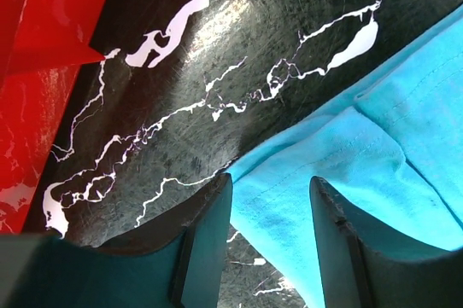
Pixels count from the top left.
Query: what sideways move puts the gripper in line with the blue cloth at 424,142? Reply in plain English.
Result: The arm's lateral step to align the jaws with the blue cloth at 424,142 is 67 mm to the right.
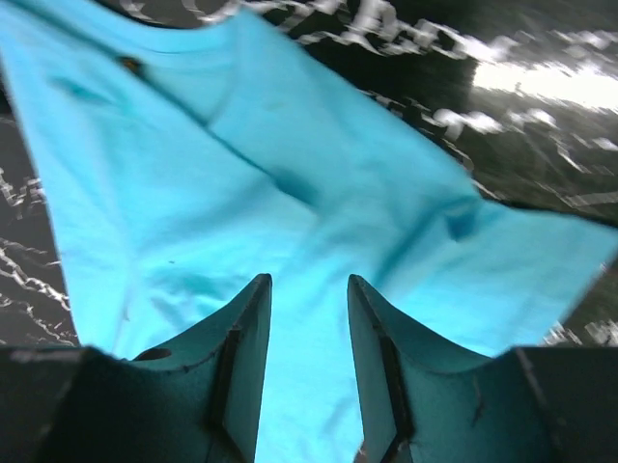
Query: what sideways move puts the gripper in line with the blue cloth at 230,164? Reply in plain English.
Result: The arm's lateral step to align the jaws with the blue cloth at 230,164 is 49 mm to the left.
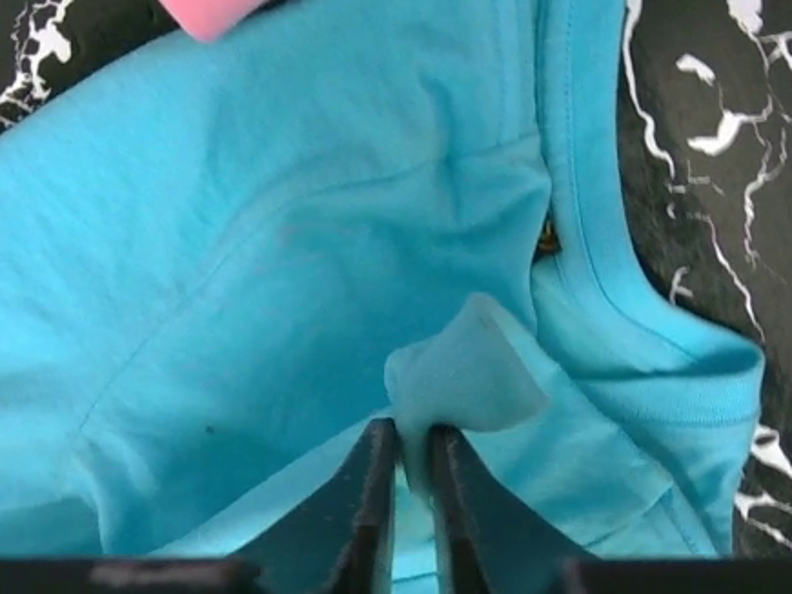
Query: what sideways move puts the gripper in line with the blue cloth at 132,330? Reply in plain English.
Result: The arm's lateral step to align the jaws with the blue cloth at 132,330 is 94 mm to the left.
